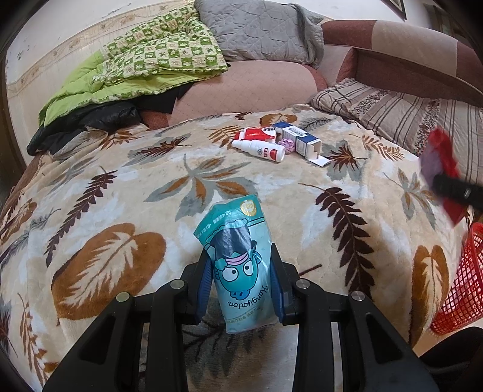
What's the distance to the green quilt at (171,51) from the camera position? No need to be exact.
421 mm
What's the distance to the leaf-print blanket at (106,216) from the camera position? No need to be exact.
201 mm
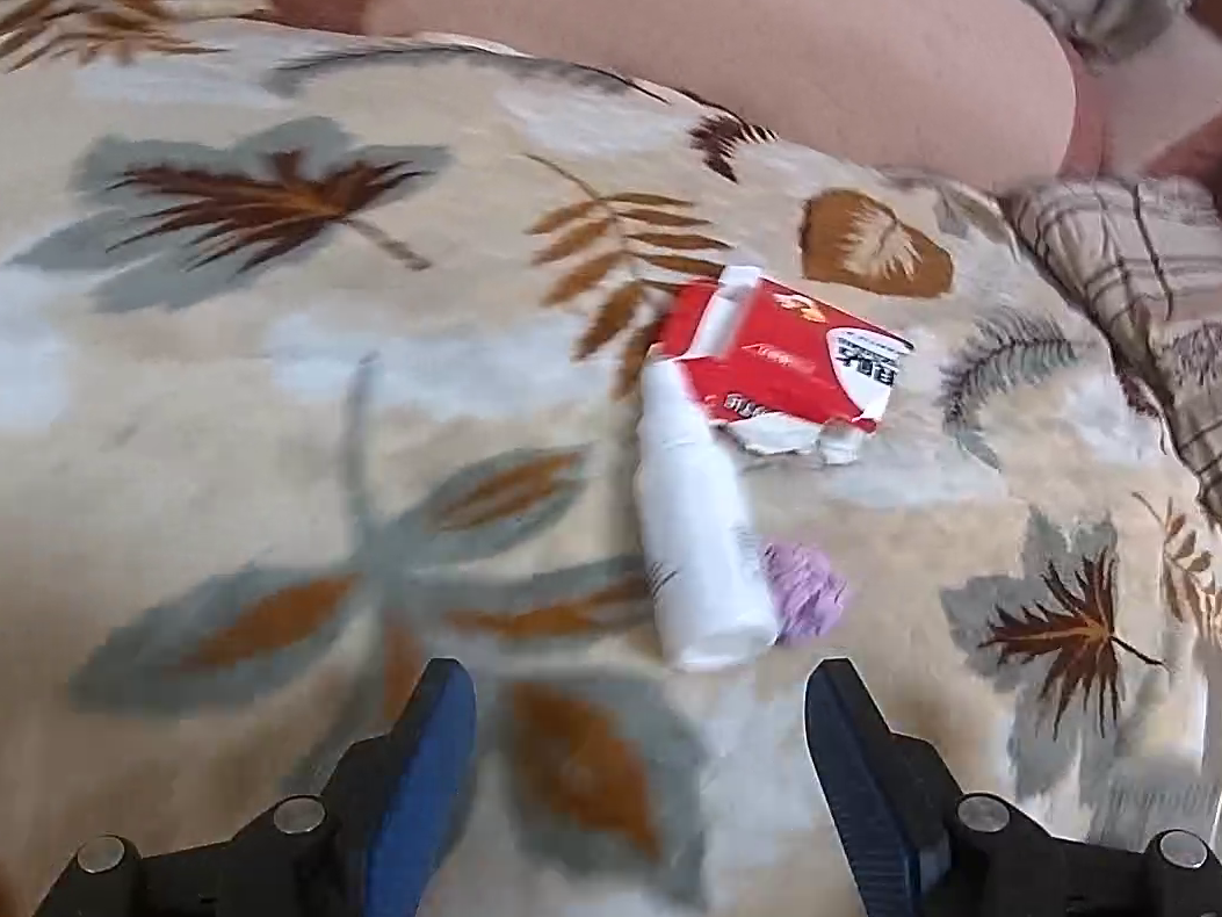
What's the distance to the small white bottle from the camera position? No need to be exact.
177 mm
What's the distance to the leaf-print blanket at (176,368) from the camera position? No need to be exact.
165 mm
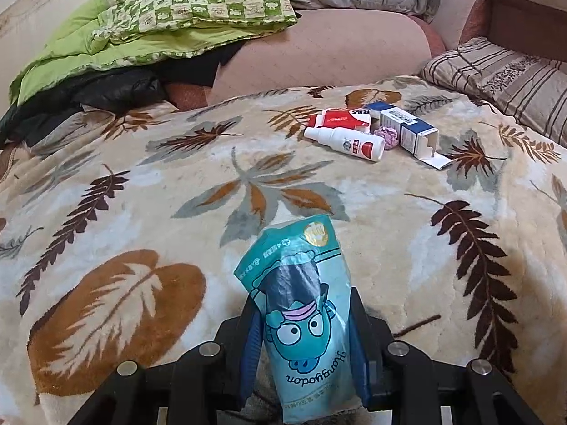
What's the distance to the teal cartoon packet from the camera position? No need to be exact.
98 mm
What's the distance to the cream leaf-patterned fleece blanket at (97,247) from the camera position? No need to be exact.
197 mm
